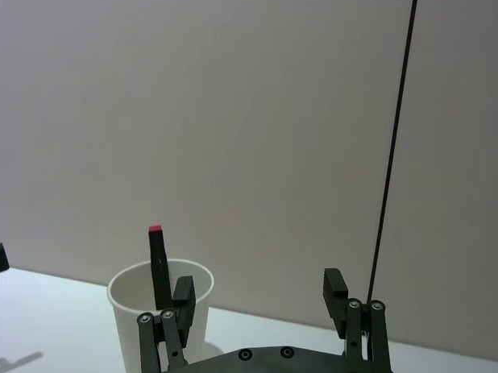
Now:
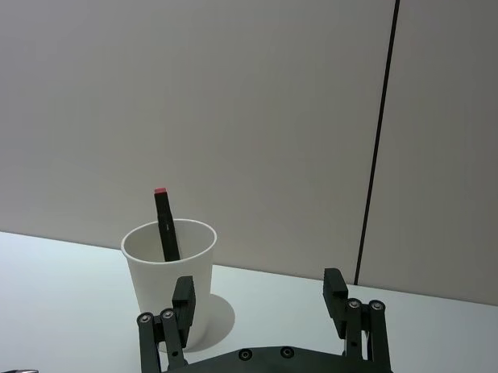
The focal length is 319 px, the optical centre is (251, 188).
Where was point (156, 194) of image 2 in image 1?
[150, 232]
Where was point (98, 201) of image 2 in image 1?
[89, 235]
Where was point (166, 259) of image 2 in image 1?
[157, 305]
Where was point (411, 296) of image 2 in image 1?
[426, 350]
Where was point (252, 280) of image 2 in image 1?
[251, 327]
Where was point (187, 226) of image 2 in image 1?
[182, 267]
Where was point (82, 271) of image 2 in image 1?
[65, 314]
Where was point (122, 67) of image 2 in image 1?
[122, 98]
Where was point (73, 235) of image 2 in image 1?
[60, 272]
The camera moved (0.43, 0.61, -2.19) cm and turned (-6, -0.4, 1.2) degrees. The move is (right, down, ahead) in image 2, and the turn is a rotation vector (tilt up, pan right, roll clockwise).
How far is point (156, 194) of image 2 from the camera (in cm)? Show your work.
In image 1: (150, 232)
Lens distortion: small
With the camera's turn undone = (150, 232) rotated by (6, 0.4, -1.2) degrees = (154, 200)
Parallax in y = 200 - 194 = 6 px, too small to triangulate
Depth ≈ 33.8 cm
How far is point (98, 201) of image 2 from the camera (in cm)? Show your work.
In image 1: (89, 235)
Lens distortion: small
With the camera's turn undone = (89, 235) rotated by (6, 0.4, -1.2) degrees = (94, 204)
Parallax in x = 94 - 98 = -4 px, too small to triangulate
Depth ≈ 48.8 cm
